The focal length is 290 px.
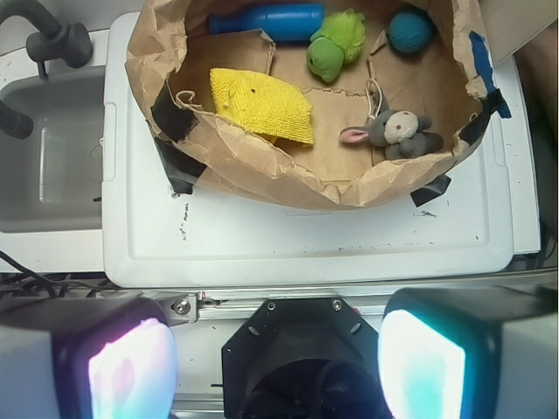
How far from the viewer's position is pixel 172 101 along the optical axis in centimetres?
15.7

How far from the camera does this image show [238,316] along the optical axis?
272mm

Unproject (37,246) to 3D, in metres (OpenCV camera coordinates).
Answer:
(-0.251, 0.036, 0.300)

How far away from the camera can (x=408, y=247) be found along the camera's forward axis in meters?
0.269

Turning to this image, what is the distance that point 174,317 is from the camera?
0.892 ft

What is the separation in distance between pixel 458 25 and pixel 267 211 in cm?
20.3

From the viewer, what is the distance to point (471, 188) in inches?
10.66

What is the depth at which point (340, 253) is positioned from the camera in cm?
27.2

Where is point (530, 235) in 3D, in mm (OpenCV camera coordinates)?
(269, 22, 268)

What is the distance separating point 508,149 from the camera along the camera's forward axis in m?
0.275

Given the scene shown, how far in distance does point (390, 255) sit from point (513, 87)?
227 millimetres

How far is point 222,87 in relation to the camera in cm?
23.5

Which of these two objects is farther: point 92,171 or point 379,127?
point 92,171

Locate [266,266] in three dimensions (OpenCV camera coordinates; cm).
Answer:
(0.1, 5.0, 27.4)

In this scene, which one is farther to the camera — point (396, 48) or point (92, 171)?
point (92, 171)

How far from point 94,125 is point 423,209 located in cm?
37.7

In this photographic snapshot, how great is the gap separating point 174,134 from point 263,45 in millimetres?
164

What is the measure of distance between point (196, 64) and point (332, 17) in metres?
0.136

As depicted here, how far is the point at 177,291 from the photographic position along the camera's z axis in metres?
0.279

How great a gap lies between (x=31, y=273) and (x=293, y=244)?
287mm
